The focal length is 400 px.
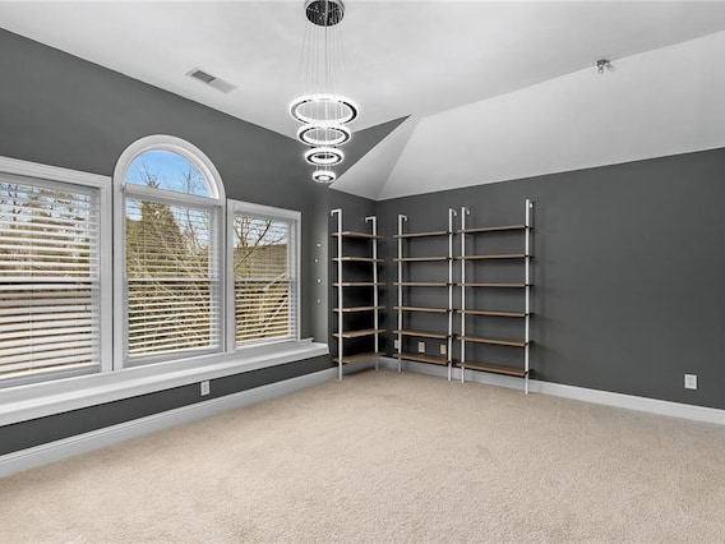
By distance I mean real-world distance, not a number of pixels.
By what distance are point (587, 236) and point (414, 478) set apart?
10.9ft

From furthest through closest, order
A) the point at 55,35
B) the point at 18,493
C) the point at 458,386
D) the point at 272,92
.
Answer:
the point at 458,386, the point at 272,92, the point at 55,35, the point at 18,493

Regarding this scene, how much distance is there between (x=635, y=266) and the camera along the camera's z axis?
14.0 feet

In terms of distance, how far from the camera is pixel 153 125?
3653 mm

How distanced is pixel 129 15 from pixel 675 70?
13.8 ft

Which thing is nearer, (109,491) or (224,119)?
(109,491)

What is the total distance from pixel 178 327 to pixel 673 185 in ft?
16.6

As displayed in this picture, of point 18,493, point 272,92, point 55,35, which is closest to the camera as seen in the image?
point 18,493

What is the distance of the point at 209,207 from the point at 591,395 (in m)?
4.57

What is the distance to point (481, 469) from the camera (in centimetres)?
288

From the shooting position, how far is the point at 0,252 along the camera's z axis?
110 inches

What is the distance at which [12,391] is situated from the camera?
2.80 metres

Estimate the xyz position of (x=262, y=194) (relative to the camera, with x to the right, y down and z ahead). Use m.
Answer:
(-1.18, -0.91, 4.67)

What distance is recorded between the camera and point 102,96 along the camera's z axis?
330cm

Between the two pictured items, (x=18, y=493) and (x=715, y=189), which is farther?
(x=715, y=189)

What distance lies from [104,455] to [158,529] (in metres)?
1.21

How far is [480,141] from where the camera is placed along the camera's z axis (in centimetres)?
462

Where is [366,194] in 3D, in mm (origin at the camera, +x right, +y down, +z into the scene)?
(56, -1133, 5902)

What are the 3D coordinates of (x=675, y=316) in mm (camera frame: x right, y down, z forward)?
(3055, 430, 4066)

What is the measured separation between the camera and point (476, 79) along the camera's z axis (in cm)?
369

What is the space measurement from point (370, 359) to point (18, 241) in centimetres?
432

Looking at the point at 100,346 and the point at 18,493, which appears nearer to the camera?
the point at 18,493

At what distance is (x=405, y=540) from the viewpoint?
208 cm
